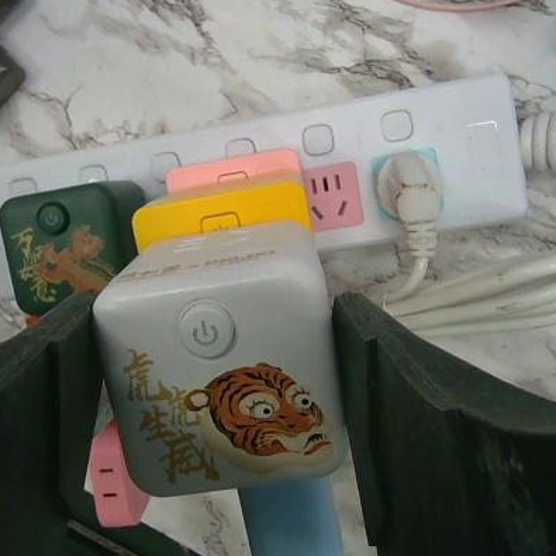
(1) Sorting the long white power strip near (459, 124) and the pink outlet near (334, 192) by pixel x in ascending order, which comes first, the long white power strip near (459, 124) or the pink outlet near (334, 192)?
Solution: the pink outlet
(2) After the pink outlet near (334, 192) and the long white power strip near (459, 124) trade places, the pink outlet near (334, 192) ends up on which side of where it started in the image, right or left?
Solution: right
